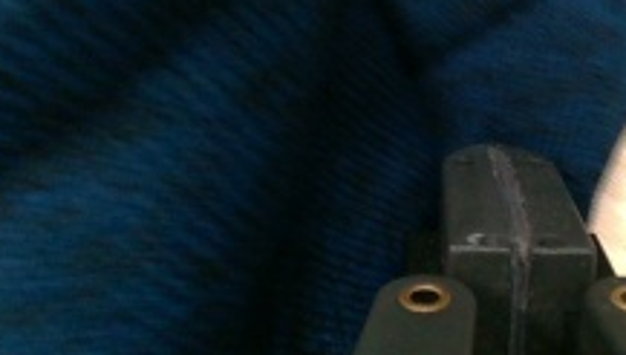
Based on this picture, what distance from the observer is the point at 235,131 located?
9.0cm

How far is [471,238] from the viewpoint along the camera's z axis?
0.08m

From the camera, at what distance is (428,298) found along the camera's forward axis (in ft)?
0.24

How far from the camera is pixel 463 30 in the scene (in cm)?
11.1

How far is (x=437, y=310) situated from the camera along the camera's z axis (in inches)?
2.73

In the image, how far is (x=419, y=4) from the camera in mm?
110

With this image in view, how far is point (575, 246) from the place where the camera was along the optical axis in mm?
73

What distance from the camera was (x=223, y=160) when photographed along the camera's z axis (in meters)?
0.09

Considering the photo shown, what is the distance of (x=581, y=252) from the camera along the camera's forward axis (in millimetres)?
73
